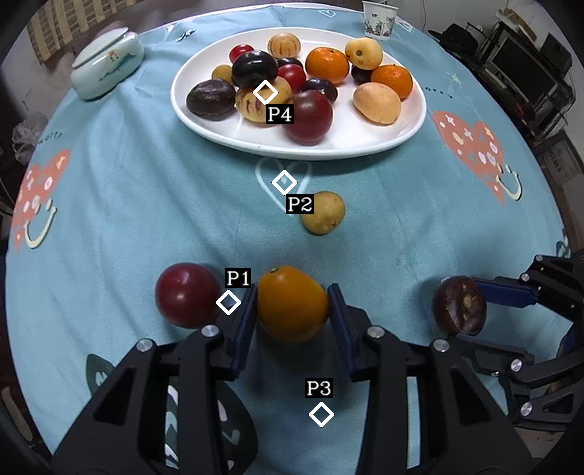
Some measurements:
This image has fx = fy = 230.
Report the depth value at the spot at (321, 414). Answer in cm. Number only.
10.5
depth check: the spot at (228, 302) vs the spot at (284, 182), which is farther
spot at (284, 182)
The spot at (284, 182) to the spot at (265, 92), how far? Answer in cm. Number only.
7.1
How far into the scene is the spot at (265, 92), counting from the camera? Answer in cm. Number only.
14.4
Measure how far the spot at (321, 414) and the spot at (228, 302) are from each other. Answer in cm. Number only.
9.4
